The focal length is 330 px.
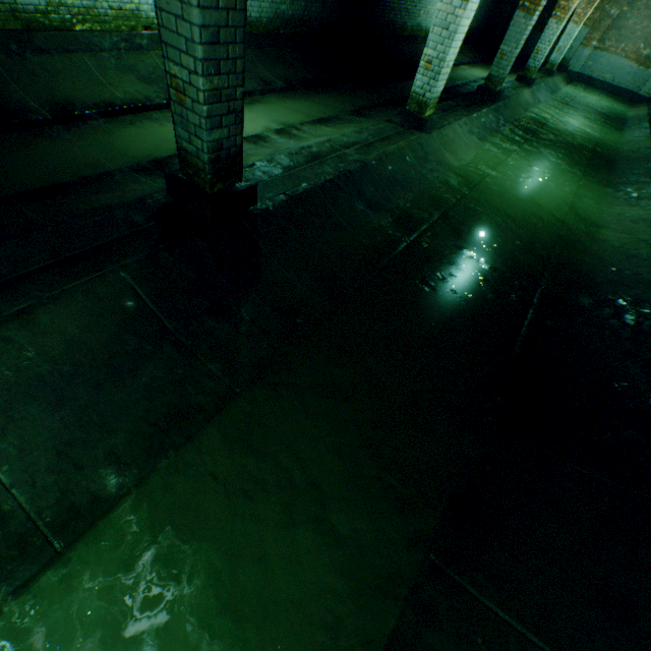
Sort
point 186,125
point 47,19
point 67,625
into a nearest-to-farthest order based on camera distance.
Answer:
point 67,625
point 186,125
point 47,19

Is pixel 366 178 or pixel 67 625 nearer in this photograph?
pixel 67 625

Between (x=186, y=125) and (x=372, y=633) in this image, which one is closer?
(x=372, y=633)

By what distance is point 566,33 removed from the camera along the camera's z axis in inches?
566

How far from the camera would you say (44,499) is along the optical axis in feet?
5.97

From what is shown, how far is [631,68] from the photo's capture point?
17.1m

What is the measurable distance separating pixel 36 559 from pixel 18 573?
7 centimetres

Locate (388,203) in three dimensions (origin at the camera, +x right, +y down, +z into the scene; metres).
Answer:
(0.91, -1.77, 4.74)

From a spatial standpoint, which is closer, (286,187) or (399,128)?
(286,187)

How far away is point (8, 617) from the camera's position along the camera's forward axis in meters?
1.61

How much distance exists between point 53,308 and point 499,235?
568 cm

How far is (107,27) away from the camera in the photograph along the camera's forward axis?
565 centimetres

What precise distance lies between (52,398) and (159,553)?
3.87ft

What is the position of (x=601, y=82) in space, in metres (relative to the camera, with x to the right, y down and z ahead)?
(15.21, -13.36, 17.92)

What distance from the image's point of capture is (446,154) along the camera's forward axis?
640 cm

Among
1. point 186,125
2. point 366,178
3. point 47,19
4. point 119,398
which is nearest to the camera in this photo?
point 119,398

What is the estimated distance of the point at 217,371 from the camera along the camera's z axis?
2.54 metres

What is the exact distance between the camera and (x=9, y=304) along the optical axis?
218 cm

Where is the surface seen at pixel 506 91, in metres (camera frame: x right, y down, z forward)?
(6.00, -7.79, 10.81)

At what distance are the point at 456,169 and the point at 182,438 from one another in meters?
6.52

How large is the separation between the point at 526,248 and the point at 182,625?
5863 millimetres

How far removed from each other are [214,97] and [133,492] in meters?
2.88

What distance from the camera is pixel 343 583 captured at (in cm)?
196
